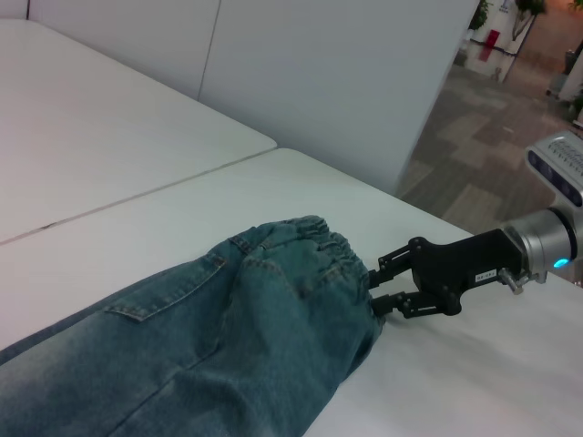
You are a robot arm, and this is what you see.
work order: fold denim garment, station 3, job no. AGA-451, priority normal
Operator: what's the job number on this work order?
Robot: the job number is AGA-451.
Operator: Is it more than 10 in from the camera to pixel (50, 294)? (yes/no)
Robot: yes
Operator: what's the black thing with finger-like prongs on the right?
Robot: it's the gripper on the end of a robot arm.
Operator: Which is the more distant of the point at (319, 73) and pixel (78, 137)? Reply in plain English.
Robot: I'd go with the point at (319, 73).
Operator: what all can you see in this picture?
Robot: there's a piece of blue denim clothing on a white table, a robot arm with a black gripper, a pale panel behind the table, and a floor with some greenery in the background.
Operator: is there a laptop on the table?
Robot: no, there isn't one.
Operator: Guess how far pixel (177, 99) is from the lens. Reply in plain English.
Robot: I'd estimate 38 in.
